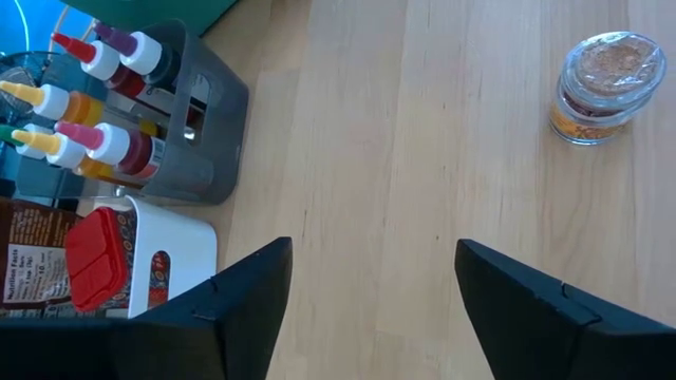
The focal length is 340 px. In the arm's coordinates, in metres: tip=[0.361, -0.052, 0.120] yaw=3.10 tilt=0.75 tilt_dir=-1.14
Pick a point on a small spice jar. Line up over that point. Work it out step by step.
Small spice jar: at (614, 70)
Going straight down, the gripper lands at: (433, 276)
Offset right in the image ≈ 0.099 m
Offset up in the image ≈ 0.086 m
Image right, in the arm's axes = (cos(yaw), sin(yaw)) = (cos(3.10), sin(3.10)) = (-0.999, 0.042)
Image up, in the arm's axes = (-sin(yaw), cos(yaw)) = (-0.042, -0.999)
Move = offset right * image right + offset up * image up = 0.099 * (-0.999, 0.042) + 0.086 * (-0.042, -0.999) = (-0.103, -0.082) m
Target = tip + move = (0.361, -0.052) + (-0.103, -0.082) = (0.258, -0.134) m
Length of the move = sqrt((-0.103)^2 + (-0.082)^2) = 0.132 m
Lined up before moving (within 0.02 m)? 0.132 >= 0.02, so no
